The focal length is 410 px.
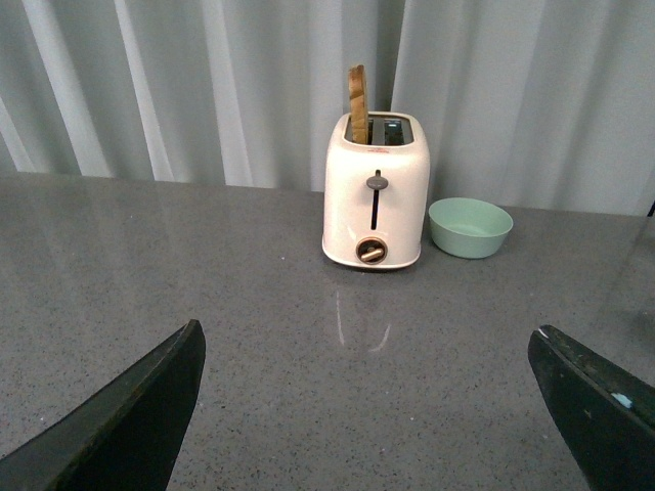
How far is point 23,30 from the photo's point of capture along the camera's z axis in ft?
2.332

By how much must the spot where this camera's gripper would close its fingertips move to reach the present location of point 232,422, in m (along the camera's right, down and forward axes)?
(-0.091, 0.127, 0.251)

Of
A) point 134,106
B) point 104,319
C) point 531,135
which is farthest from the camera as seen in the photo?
point 134,106

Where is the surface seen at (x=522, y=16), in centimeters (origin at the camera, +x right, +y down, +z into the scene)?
(27.9, -33.5, 57.8)

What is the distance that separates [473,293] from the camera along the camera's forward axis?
0.514 m

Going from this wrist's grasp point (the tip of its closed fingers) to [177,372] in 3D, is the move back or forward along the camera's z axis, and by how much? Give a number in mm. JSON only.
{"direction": "back", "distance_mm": 17}

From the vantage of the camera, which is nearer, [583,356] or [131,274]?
[583,356]

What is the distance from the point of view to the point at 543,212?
0.723 meters

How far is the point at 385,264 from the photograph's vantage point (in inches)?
20.58

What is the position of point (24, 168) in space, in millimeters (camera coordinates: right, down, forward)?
(-628, -172, 838)

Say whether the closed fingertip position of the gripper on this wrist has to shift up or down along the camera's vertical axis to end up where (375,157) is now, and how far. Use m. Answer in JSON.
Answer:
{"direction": "up", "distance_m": 0.128}

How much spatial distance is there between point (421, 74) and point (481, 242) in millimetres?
285

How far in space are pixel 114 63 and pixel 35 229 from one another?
31.4 centimetres

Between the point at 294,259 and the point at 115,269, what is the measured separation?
24.4 centimetres

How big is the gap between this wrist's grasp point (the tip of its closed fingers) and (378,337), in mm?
355

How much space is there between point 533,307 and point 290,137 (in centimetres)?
49.7

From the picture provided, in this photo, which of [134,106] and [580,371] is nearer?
[580,371]

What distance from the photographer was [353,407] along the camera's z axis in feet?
1.206

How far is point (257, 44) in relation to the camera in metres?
0.650

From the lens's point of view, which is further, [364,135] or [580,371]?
[364,135]

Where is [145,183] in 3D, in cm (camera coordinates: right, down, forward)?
(-36.3, -13.6, 81.3)

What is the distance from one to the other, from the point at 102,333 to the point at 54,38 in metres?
0.540

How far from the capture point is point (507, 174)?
707mm

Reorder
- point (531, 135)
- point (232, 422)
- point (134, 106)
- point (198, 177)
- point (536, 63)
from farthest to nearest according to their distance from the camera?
point (198, 177)
point (134, 106)
point (531, 135)
point (536, 63)
point (232, 422)

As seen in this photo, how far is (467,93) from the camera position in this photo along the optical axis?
653 millimetres

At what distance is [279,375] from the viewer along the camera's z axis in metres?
0.398
